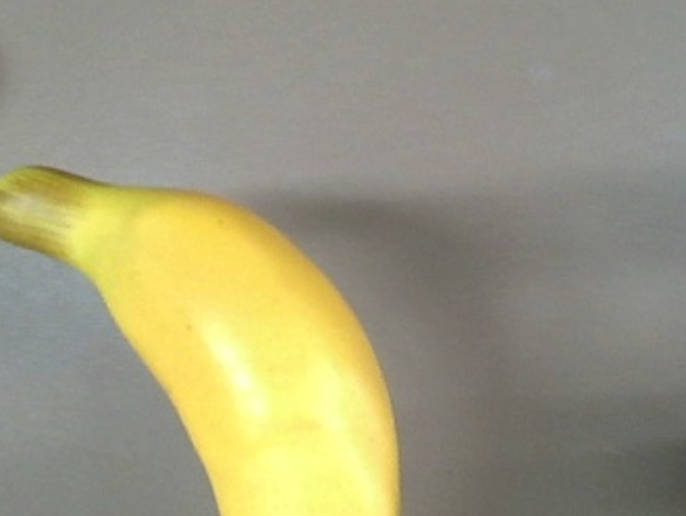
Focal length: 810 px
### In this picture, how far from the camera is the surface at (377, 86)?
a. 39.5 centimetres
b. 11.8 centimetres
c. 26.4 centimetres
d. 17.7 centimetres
c

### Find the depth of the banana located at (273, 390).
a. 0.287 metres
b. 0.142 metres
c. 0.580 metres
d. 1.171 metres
b

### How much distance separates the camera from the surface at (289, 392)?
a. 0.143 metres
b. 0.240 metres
a

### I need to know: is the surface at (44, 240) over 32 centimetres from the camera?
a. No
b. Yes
a

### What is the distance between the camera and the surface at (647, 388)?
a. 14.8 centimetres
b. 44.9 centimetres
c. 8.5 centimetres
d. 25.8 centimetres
d

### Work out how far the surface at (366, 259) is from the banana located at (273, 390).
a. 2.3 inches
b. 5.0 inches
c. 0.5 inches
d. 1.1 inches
b

